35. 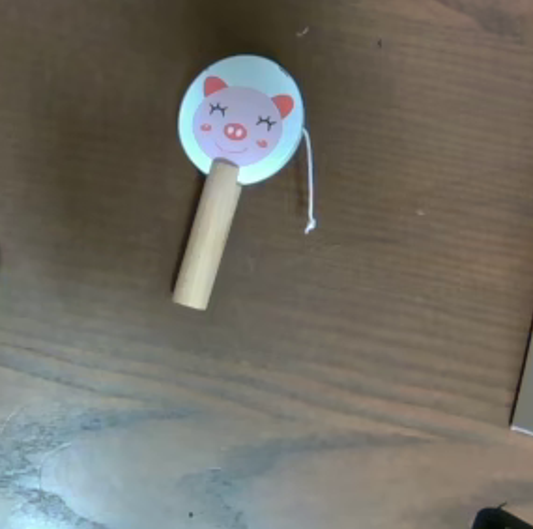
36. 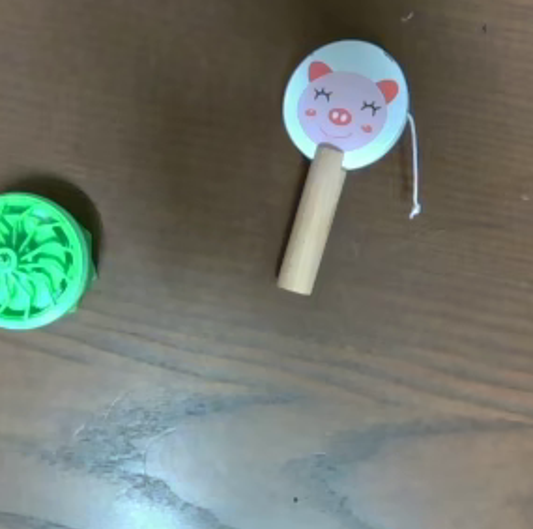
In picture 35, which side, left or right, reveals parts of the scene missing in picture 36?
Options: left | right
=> right
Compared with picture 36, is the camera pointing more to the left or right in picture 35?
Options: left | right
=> right
